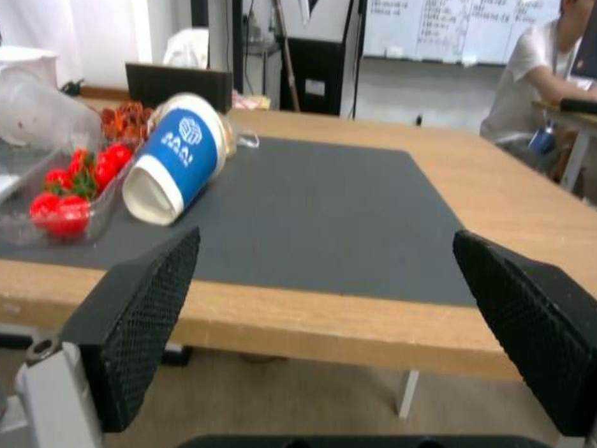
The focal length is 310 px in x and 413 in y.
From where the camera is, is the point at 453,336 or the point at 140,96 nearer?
the point at 453,336

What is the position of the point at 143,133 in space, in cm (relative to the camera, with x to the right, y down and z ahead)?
(-24.4, -10.6, 48.2)

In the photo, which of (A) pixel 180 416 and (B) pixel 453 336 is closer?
(B) pixel 453 336

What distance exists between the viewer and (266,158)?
525 mm

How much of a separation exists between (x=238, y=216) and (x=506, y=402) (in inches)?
48.88

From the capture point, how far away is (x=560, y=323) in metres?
0.074

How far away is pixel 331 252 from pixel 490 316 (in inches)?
8.62

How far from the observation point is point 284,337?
232 mm

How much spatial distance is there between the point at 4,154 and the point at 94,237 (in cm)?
24.5

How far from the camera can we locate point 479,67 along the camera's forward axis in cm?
263.0

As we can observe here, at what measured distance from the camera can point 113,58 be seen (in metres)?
0.751

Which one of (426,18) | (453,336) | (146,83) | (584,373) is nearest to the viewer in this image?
(584,373)

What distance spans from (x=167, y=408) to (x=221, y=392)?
0.173m

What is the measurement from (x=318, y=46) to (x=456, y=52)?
3.564ft

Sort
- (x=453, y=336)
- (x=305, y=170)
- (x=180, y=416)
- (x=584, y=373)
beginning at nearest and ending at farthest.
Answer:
(x=584, y=373)
(x=453, y=336)
(x=305, y=170)
(x=180, y=416)

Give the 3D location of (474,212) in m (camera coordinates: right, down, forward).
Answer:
(0.237, -0.011, 0.413)

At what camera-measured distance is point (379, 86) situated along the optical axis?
8.890 ft

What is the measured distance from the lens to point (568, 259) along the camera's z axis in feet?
1.098

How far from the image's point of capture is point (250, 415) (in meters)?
1.014

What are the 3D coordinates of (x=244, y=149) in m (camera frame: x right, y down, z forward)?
(-0.097, -0.100, 0.552)

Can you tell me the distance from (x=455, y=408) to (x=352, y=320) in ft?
3.562

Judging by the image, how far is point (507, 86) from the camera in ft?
5.299

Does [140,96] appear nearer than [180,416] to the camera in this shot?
Yes
